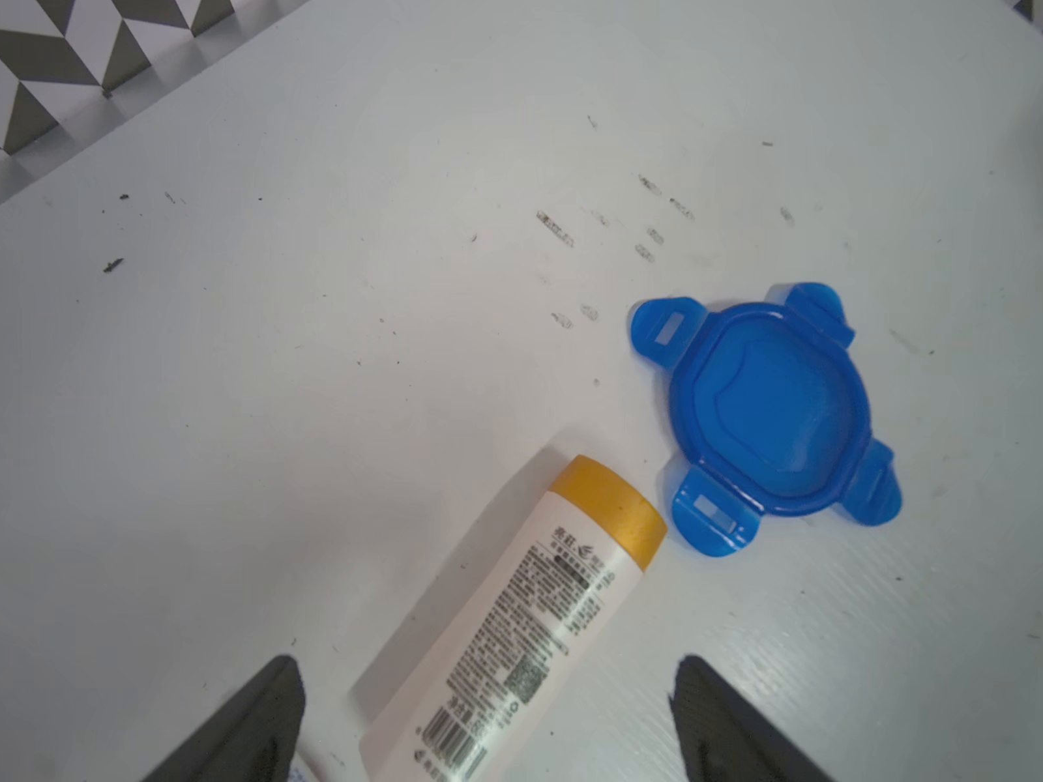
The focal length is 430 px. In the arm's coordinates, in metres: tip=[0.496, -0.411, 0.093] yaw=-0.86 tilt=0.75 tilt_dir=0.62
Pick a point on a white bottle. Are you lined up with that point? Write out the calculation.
White bottle: pixel (458, 721)
Where the gripper would land if lowered vertically: (456, 626)
Offset right in the picture ≈ 0.000 m
Offset up in the picture ≈ -0.024 m
Picture right, in the arm's axes = (cos(yaw), sin(yaw)) = (cos(-0.86), sin(-0.86)) = (0.652, -0.758)
Picture up, in the arm's axes = (-sin(yaw), cos(yaw)) = (0.758, 0.652)
Move = offset right · picture right + offset up · picture up = 0.000 · (0.652, -0.758) + (-0.024) · (0.758, 0.652) = (-0.018, -0.016) m
Goal = tip + move = (0.496, -0.411) + (-0.018, -0.016) = (0.478, -0.427) m
Distance to move = √((-0.018)² + (-0.016)²) = 0.024 m
Lined up (within 0.02 m)? 0.024 ≥ 0.02, so no
